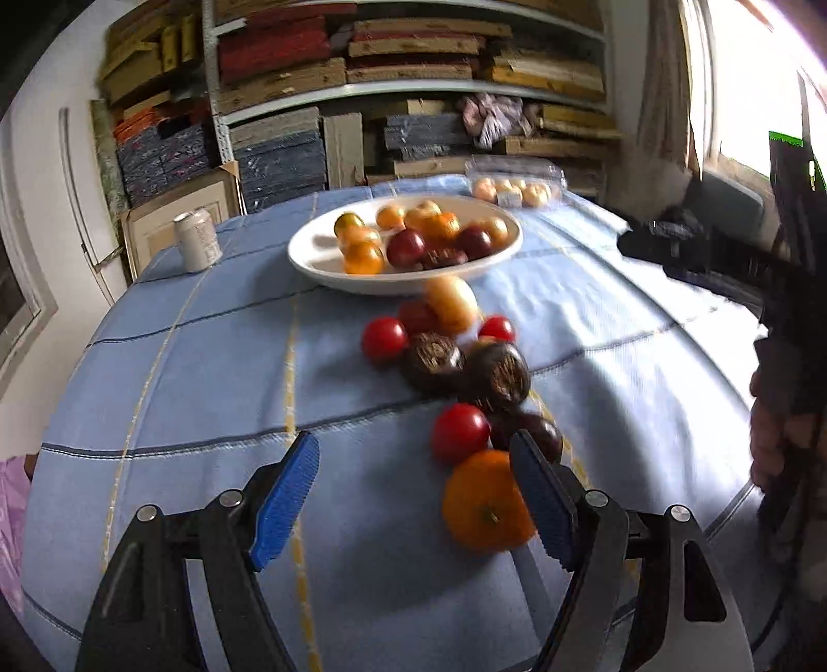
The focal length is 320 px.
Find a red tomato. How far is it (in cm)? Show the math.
Location: (460, 430)
Opposite edges: (432, 448), (485, 417)
Span in pixels = √((485 - 432)² + (448 - 417)²) = 61 px
Actual span ≈ 3.2 cm
Distance from the camera = focal length × actual span / span in pixels = 320 × 3.2 / 61 = 16.8 cm
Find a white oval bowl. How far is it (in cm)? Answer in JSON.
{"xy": [314, 253], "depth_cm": 34.1}
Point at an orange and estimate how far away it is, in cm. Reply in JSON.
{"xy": [486, 514], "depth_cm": 11.3}
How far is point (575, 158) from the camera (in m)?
1.22
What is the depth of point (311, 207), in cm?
54.2
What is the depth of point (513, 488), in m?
0.11
